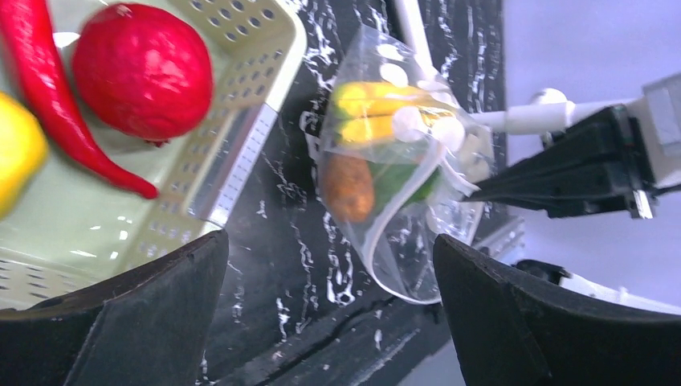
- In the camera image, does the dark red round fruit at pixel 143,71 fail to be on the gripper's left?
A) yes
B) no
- B)
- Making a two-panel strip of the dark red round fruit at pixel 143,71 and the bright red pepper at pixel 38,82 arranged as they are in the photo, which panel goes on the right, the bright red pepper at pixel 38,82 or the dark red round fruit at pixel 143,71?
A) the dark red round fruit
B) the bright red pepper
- A)
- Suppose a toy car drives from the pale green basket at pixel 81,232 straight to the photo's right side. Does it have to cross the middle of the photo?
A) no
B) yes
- B)
